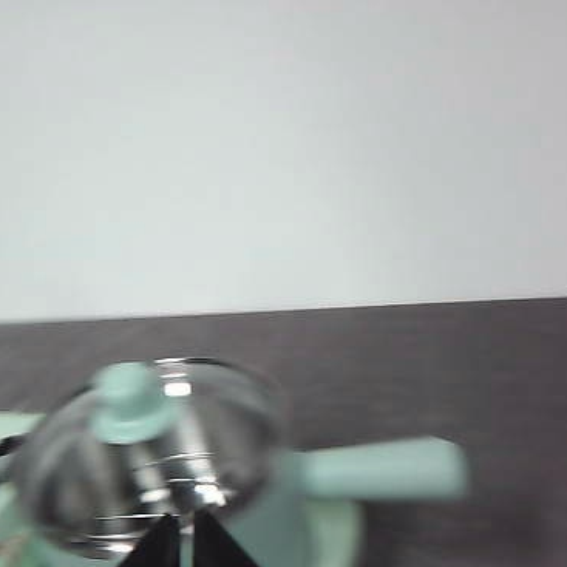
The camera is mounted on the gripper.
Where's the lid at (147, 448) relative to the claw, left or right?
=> left
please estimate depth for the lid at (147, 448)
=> 14.6 inches
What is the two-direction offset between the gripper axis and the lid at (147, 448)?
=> 0.7 inches left / 4.0 inches down
